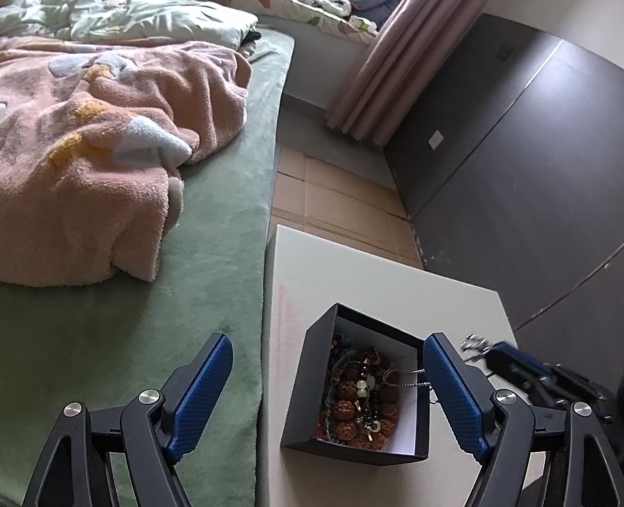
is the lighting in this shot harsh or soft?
Soft, fairly dim indoor light
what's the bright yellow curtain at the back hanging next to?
The curtain is actually a dusty pink, and it hangs next to the dark wall panels.
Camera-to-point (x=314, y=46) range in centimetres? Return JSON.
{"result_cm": 133.8}
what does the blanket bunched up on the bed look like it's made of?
It looks like a soft, fluffy fleece or plush fabric.
